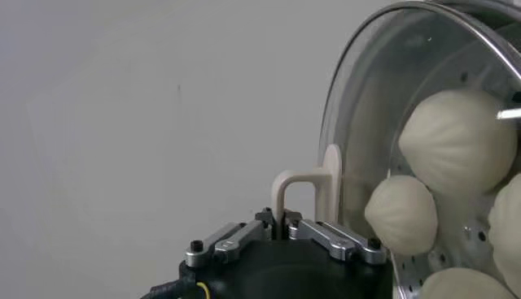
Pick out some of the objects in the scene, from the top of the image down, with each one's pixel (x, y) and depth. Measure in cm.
white steamed bun: [454, 141], 17.2 cm
white steamed bun: [401, 211], 24.4 cm

